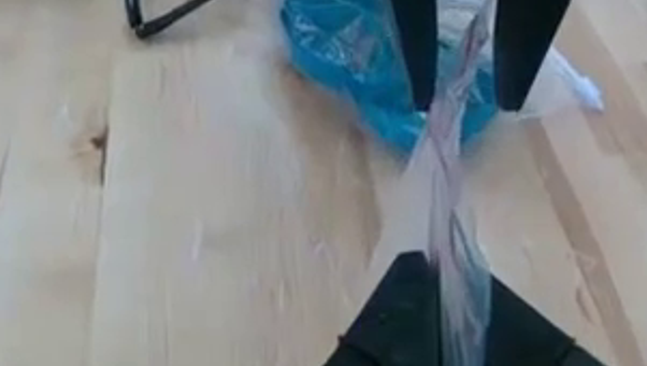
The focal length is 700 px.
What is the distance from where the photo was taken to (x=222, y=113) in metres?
0.366

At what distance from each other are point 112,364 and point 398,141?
0.166 metres

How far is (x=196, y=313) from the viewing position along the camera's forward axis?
0.290 meters

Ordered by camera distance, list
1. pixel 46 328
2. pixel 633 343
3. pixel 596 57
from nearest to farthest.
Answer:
pixel 46 328, pixel 633 343, pixel 596 57

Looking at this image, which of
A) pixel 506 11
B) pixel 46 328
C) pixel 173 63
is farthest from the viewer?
pixel 173 63

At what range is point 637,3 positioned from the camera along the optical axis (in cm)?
48.9

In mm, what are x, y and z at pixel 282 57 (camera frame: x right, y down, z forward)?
(-22, -71, 399)

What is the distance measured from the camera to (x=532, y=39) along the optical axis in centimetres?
15.0

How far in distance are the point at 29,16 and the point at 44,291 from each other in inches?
7.03

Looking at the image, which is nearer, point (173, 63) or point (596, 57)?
point (173, 63)

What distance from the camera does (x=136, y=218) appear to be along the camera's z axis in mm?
316

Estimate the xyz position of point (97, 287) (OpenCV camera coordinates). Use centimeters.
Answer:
(-9.1, 4.2, 29.3)

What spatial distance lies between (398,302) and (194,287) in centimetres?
22.3

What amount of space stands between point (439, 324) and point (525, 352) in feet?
0.039

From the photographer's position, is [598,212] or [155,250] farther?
[598,212]

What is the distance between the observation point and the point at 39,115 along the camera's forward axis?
13.76 inches

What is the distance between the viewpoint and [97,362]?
27.2 cm

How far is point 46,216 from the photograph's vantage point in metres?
0.312

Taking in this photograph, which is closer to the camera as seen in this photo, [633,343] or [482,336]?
[482,336]

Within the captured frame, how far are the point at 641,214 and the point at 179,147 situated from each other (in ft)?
0.783

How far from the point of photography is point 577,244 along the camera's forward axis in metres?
0.337

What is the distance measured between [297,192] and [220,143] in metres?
0.048

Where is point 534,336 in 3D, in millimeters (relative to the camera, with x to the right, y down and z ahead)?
(23, 17, 76)
